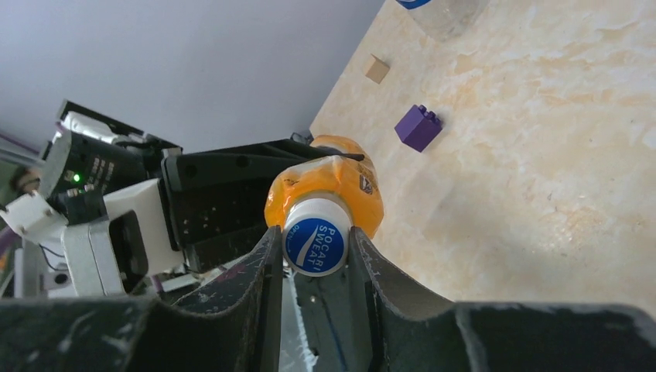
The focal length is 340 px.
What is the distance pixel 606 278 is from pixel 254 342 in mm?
245

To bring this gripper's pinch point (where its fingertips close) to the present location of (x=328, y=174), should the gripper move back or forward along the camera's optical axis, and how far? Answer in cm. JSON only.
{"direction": "forward", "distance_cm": 2.4}

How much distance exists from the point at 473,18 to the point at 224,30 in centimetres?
45.9

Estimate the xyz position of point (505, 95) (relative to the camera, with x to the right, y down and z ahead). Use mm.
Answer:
(175, -91, 328)

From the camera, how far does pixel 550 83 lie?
29.2 cm

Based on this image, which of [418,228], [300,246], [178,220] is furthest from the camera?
[418,228]

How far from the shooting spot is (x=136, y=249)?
0.636 ft

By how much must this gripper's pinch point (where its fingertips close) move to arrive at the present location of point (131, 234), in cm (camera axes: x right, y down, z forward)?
(-11.1, 0.6, 4.4)

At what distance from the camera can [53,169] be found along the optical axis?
0.228 metres

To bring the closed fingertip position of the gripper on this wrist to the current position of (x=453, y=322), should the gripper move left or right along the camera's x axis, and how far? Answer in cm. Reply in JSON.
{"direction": "right", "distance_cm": 1.7}

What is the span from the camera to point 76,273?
164 mm

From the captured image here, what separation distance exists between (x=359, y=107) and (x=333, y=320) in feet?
1.132

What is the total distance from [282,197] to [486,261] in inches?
7.97

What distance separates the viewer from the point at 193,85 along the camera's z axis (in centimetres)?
68.3

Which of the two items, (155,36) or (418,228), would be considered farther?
(155,36)

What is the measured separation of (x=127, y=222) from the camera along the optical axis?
192 mm

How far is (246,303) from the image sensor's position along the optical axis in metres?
0.071

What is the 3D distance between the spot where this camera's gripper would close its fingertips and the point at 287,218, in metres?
0.016

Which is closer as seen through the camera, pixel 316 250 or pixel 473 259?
pixel 316 250

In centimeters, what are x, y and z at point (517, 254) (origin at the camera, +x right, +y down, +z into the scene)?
(15.1, 5.3, 26.4)

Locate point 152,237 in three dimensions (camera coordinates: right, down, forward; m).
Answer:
(-0.110, 0.031, 0.207)

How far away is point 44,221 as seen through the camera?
0.166 metres

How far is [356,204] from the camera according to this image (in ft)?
0.564

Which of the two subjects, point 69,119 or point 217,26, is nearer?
point 69,119

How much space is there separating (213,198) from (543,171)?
0.843ft

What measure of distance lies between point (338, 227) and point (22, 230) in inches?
6.19

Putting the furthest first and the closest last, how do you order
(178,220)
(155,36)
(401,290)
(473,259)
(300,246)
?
1. (155,36)
2. (473,259)
3. (178,220)
4. (300,246)
5. (401,290)
